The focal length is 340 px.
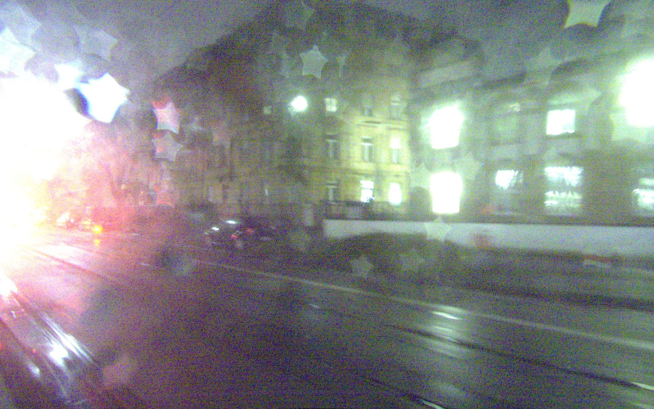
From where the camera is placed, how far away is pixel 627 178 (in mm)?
14048

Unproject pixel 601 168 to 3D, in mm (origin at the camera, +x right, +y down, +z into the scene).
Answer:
(11999, -1447, 14576)

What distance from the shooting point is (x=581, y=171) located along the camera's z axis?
49.9ft

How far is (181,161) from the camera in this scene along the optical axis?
4004 cm

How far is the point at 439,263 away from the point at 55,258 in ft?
39.4

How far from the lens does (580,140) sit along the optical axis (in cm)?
1519

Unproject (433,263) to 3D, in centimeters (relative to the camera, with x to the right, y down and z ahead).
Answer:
(280, 146, 852)

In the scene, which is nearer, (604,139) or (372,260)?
(372,260)

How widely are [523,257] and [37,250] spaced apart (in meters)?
18.0

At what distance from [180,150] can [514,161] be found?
35.1m

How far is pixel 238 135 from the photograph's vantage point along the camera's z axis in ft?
105

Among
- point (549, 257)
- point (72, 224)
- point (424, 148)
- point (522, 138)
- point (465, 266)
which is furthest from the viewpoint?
point (72, 224)

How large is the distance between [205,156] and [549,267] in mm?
33705

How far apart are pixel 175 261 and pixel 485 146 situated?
1565 centimetres

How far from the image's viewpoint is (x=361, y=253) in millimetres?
10003

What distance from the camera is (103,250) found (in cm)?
1357

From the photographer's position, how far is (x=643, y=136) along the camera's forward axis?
13831 mm

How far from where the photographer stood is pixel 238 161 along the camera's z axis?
3205 cm

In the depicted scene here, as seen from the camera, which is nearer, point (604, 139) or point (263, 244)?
point (263, 244)

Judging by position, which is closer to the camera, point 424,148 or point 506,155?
point 506,155

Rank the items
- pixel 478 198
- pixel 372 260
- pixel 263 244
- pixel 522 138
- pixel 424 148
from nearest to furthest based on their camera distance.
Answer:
pixel 372 260
pixel 263 244
pixel 522 138
pixel 478 198
pixel 424 148

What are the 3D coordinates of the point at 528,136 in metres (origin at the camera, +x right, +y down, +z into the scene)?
(10.01, -3.15, 16.48)

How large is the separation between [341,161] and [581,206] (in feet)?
55.7
